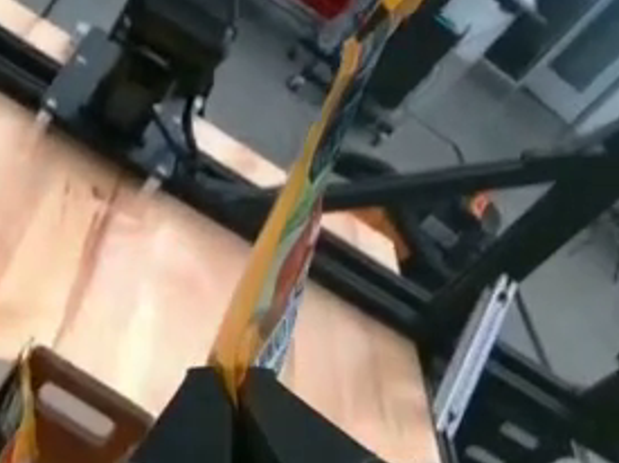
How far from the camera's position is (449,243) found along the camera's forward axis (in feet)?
7.125

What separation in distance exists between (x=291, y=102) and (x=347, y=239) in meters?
3.051

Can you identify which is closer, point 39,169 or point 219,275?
point 39,169

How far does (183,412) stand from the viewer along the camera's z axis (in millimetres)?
85

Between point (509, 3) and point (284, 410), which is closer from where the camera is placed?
point (284, 410)

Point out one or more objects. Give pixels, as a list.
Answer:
- orange tea packet [307,207]

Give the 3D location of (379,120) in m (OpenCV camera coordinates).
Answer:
(0.351, -0.595, 4.132)

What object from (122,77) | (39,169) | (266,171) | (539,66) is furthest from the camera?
(539,66)

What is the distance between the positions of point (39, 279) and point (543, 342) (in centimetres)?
335.5

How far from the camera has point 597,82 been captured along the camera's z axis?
5.427m

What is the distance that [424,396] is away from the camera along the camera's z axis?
68.1 centimetres

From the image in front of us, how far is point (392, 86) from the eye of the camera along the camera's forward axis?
4.024 metres

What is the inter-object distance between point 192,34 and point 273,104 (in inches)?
120.57

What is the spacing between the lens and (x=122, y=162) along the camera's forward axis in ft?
2.009

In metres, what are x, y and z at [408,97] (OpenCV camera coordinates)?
(0.542, -0.766, 4.462)

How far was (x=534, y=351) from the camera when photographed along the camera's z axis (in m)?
3.408

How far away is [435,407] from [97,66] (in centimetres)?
44.0

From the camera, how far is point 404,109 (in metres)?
4.500
